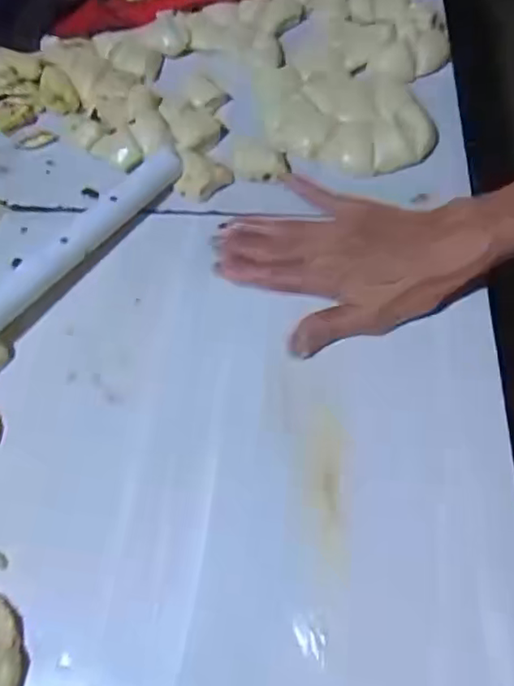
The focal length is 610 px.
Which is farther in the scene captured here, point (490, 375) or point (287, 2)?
point (287, 2)

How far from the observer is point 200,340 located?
454 mm

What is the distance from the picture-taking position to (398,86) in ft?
1.644

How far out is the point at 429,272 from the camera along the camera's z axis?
1.265 ft

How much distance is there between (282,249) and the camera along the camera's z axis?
0.427 m

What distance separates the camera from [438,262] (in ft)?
1.261

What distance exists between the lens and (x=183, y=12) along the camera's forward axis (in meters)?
0.526

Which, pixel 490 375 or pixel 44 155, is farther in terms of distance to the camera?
pixel 44 155

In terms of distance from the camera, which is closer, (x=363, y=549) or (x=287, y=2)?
(x=363, y=549)

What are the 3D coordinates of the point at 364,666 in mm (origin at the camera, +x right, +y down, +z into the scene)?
(67, 197, 410)

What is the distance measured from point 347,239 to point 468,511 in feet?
0.669

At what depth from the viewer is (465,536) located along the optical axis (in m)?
0.435

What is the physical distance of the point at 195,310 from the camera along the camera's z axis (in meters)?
0.451

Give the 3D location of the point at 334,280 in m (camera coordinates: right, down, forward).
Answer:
(0.053, -0.043, 0.411)

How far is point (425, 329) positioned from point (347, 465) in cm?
11.4

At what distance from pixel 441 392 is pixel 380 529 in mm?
105

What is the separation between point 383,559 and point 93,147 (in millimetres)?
379

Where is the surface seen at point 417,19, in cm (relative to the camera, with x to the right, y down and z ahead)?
(14.8, -29.6, 52.2)

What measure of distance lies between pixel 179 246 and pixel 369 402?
184 millimetres

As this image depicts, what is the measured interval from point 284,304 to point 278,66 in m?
0.221

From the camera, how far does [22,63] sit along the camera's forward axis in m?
0.504
